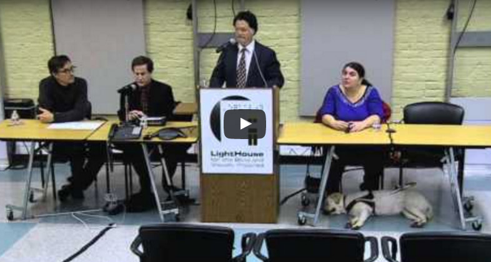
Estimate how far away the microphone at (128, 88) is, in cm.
426.6
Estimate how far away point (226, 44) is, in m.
4.19
